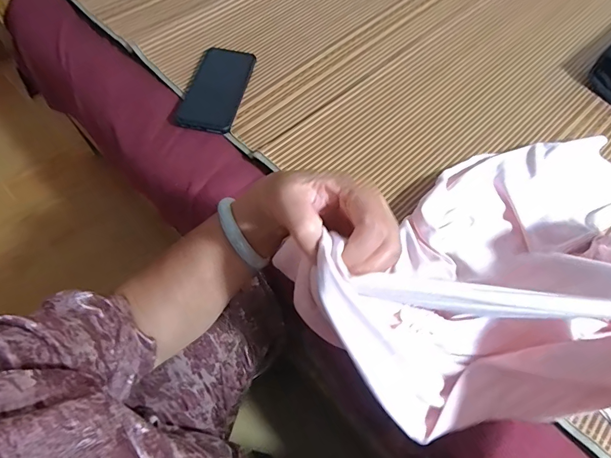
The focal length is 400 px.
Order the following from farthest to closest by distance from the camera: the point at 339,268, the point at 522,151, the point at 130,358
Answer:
the point at 522,151 → the point at 130,358 → the point at 339,268

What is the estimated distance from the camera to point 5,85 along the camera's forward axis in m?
1.166

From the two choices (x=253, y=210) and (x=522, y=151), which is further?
(x=522, y=151)

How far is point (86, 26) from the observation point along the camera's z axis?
2.093 ft

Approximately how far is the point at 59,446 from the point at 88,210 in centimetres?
88.4

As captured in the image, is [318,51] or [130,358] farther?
[318,51]

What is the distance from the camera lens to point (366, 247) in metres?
0.267

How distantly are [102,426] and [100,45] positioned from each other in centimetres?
62.4

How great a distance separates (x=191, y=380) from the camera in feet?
1.421

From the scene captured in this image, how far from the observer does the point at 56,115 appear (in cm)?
116.7

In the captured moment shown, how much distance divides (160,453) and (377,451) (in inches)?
15.87

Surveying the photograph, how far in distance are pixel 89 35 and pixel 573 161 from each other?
75.9 cm

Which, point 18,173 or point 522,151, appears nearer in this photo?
point 522,151

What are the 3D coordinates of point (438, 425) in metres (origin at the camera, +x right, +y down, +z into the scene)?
(0.124, 0.183, 0.370)

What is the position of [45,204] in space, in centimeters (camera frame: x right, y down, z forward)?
(-68.3, -6.3, 103.4)

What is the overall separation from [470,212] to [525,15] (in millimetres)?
467

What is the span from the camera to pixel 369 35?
2.168 ft

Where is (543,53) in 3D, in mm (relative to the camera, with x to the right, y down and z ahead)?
(403, -297, 672)

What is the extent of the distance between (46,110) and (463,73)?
113.5 cm

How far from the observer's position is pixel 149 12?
2.194 ft

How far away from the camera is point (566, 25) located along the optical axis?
0.707 m

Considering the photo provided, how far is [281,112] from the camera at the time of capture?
0.585m

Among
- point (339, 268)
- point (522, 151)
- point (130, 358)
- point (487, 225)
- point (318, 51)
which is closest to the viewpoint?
point (339, 268)
